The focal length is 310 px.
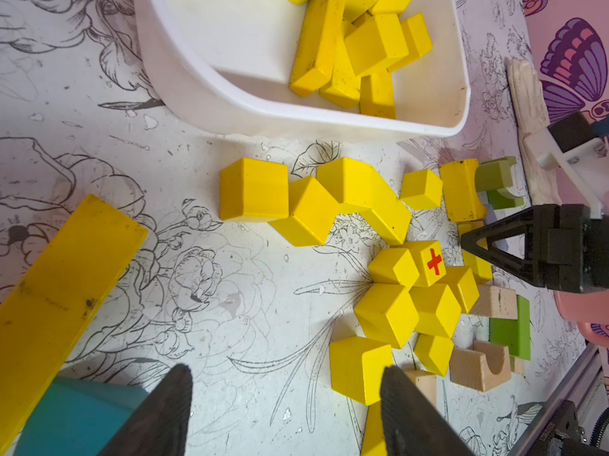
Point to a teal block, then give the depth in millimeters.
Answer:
(74, 419), 123 millimeters

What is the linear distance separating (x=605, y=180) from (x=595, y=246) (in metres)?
0.059

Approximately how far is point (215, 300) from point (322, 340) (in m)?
0.084

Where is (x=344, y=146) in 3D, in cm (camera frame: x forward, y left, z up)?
(25.2, -3.1, 6.2)

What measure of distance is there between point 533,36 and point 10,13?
31.63 inches

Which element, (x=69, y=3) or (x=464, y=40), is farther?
(x=464, y=40)

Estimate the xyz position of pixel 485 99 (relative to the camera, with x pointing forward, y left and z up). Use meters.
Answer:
(0.432, -0.247, 0.166)

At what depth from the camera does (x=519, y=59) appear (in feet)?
1.759

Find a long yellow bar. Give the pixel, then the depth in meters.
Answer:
(26, 318), 0.115 meters

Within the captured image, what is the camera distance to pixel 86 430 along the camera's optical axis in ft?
0.403

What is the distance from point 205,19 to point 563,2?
72.1cm

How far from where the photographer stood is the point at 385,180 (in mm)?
282

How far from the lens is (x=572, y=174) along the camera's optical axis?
0.286m

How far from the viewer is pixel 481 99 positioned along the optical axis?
0.425m

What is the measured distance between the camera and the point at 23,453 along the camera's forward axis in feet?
0.395

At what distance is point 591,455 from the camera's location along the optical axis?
0.400 m

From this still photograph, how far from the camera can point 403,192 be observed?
0.948 ft

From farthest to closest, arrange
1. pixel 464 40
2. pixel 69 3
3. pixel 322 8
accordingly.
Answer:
1. pixel 464 40
2. pixel 322 8
3. pixel 69 3

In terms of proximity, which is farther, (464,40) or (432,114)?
(464,40)
